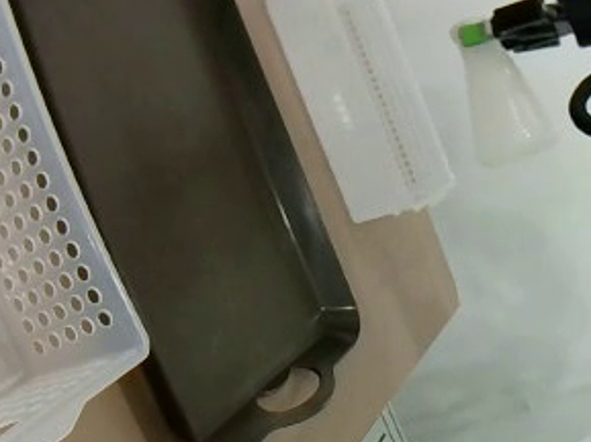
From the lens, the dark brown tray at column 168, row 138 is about 54.9 cm away.
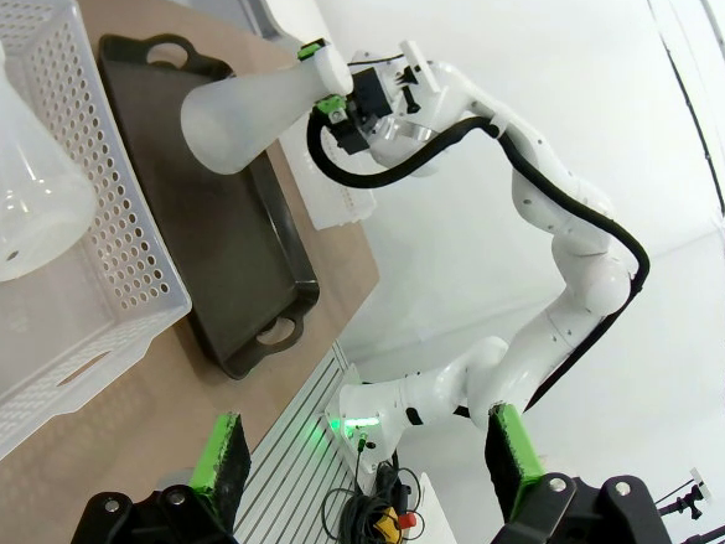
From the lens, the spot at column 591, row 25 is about 128.8 cm away.
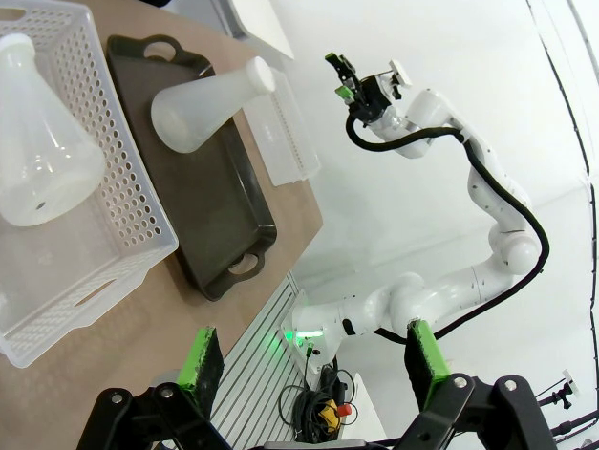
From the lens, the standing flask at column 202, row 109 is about 43.1 cm away.
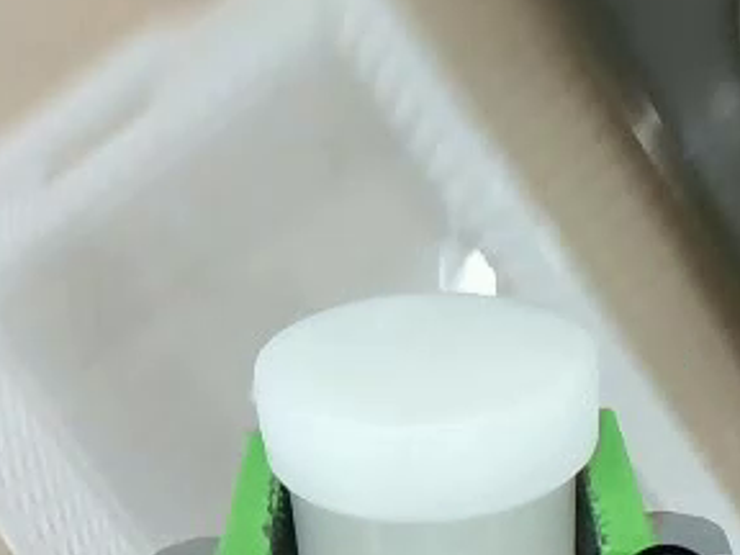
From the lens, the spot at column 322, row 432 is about 12.0 cm away.
